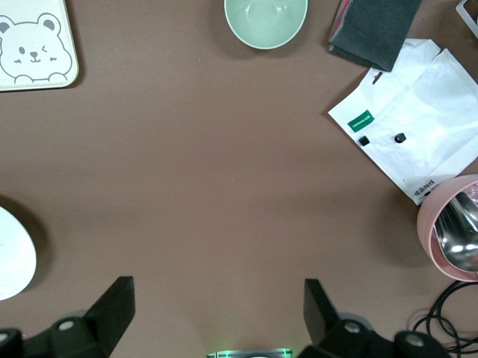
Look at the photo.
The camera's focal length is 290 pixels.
[request] How far back from the lens is the pale green bowl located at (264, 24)?
A) 0.231 metres
B) 0.117 metres
C) 0.909 metres
D) 0.459 metres
[reply] D
[request] Tell me the horizontal and vertical moves to align the end effector with the pale green bowl.
A) right by 0.052 metres and up by 0.273 metres
B) left by 0.052 metres and down by 0.273 metres
C) right by 0.052 metres and down by 0.273 metres
D) left by 0.052 metres and up by 0.273 metres
[reply] A
